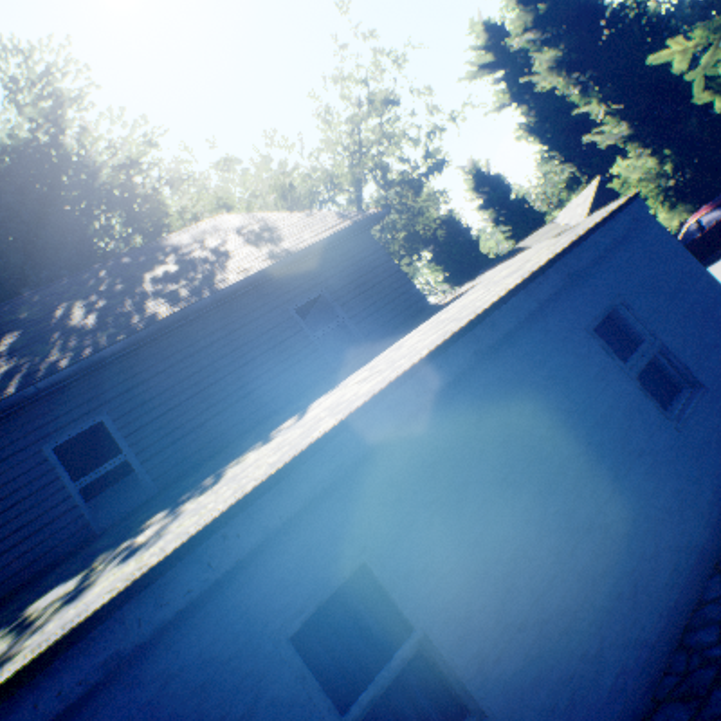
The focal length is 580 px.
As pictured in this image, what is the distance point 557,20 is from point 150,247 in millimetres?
19920

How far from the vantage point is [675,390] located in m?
7.78

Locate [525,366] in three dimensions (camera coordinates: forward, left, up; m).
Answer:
(6.49, -1.79, -0.03)

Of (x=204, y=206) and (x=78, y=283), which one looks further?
(x=204, y=206)

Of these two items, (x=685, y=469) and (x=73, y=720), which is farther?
(x=685, y=469)

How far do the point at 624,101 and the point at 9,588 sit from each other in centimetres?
2682

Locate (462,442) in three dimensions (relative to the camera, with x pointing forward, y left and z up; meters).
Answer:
(5.72, -0.96, -0.75)

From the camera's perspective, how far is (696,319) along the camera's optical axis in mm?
8192

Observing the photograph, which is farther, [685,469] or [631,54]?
[631,54]

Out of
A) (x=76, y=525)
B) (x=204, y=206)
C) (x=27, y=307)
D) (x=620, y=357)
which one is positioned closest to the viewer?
(x=620, y=357)

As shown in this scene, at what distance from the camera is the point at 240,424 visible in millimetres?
10158

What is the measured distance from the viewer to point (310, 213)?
15.0m

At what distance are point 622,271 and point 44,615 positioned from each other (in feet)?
25.2

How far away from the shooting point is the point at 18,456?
852cm

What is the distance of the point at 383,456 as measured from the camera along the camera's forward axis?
5302 millimetres

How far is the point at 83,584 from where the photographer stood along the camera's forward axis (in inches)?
196

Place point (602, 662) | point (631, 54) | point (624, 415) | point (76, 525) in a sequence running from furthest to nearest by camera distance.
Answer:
point (631, 54) → point (76, 525) → point (624, 415) → point (602, 662)

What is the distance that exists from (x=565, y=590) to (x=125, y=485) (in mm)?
15963

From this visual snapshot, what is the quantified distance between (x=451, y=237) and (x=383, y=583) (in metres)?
50.1

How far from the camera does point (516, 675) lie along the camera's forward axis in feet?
16.4

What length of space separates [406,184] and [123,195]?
1187 cm

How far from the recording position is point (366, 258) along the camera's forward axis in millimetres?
12982

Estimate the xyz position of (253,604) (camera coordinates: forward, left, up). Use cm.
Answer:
(436, 80, -175)
